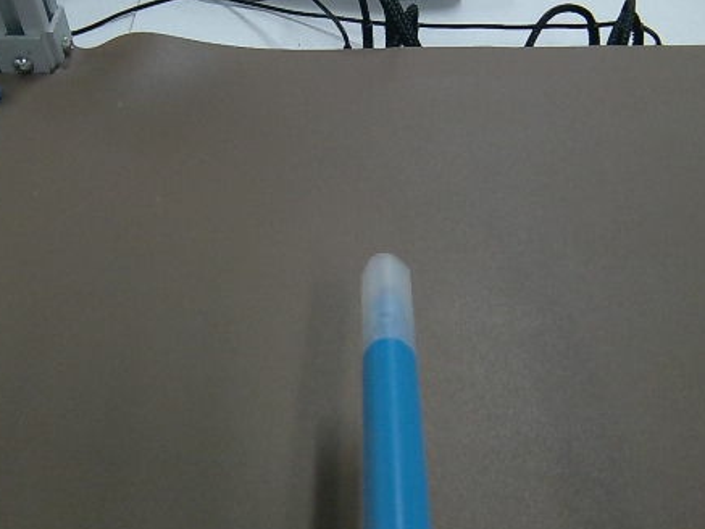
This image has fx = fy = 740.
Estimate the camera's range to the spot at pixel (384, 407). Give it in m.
0.191 m
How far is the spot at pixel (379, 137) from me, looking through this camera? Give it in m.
0.366 m
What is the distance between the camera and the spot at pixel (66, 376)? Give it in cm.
27.3 cm
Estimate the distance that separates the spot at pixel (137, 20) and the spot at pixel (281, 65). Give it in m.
0.288 m
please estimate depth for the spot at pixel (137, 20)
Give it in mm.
632 mm
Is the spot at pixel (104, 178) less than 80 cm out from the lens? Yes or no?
yes
